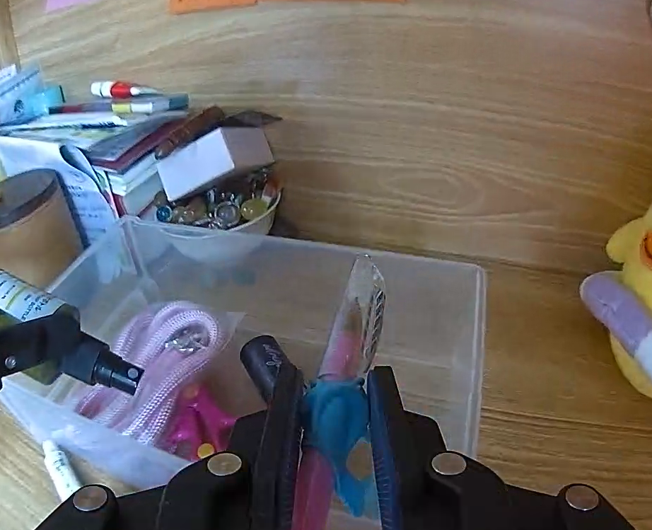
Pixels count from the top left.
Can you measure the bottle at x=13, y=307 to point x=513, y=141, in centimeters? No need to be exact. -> 34 centimeters.
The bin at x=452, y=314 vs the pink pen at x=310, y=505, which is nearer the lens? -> The pink pen.
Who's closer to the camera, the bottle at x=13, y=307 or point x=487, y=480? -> Point x=487, y=480.
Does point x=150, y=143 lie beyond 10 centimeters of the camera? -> Yes.
